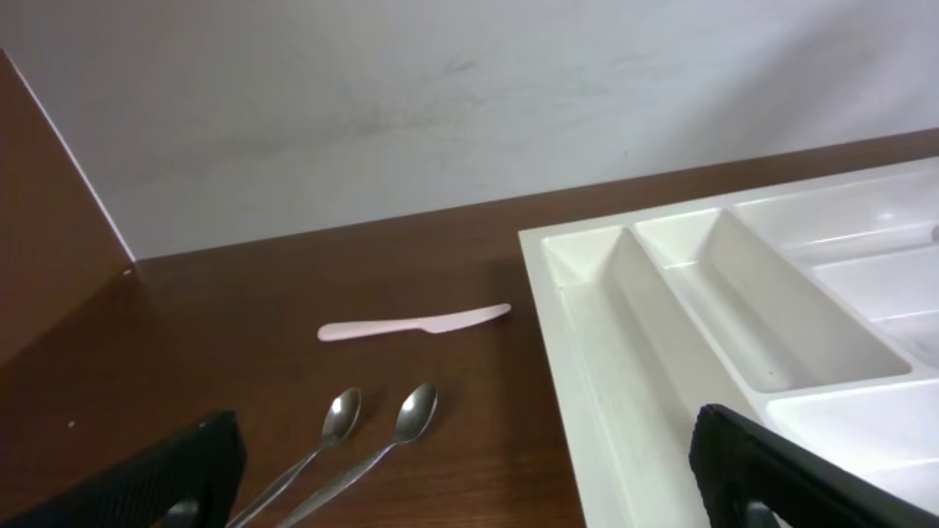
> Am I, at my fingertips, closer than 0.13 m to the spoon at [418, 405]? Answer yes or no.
No.
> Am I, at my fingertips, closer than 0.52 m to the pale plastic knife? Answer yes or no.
Yes.
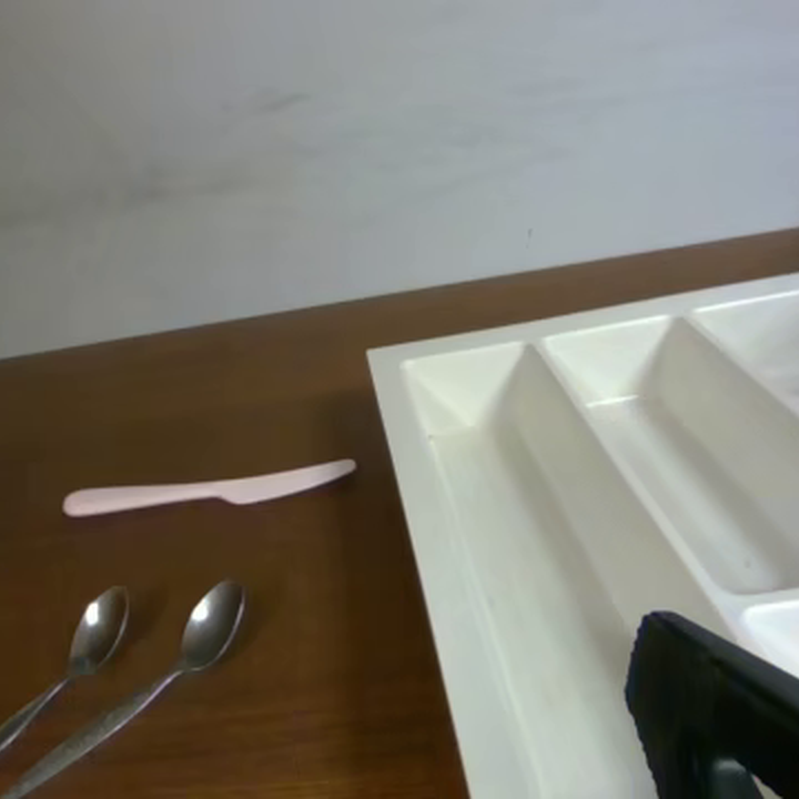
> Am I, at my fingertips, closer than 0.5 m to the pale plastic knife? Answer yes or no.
Yes.
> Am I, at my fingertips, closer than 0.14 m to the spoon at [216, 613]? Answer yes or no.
No.
